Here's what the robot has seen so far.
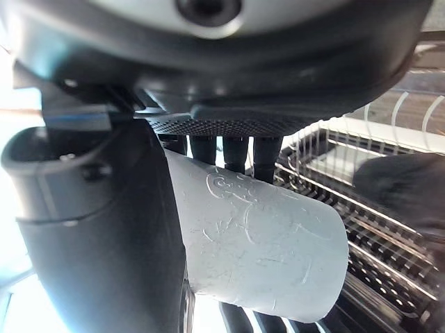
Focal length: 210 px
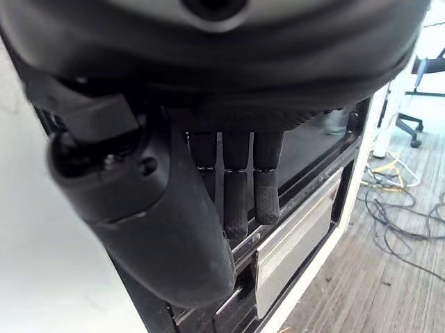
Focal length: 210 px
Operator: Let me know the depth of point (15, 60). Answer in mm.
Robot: 61 mm
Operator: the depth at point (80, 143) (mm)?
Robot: 49 mm
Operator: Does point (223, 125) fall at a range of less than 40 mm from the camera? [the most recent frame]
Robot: no
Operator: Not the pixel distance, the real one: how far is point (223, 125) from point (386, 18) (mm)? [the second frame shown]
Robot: 46 mm
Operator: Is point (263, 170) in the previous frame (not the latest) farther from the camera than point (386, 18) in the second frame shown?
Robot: yes
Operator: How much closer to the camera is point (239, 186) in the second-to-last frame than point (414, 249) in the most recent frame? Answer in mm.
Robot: 774 mm
